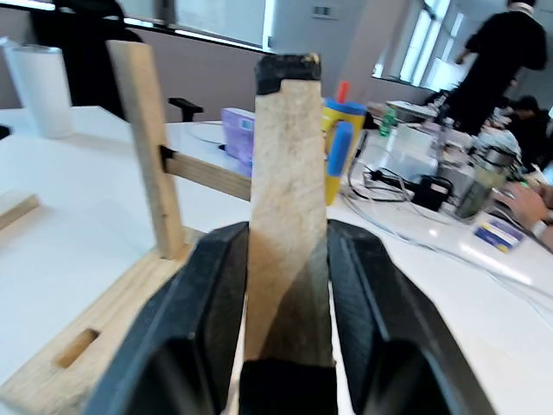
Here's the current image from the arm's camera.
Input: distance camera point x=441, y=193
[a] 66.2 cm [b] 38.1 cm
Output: a
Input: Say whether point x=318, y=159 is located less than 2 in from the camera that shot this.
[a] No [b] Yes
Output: a
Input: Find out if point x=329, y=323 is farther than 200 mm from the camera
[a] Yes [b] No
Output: b
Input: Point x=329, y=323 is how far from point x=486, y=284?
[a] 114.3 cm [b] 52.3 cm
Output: b
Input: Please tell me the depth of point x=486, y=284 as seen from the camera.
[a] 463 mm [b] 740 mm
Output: a
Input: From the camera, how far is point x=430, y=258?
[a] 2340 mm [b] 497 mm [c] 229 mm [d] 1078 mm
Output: b
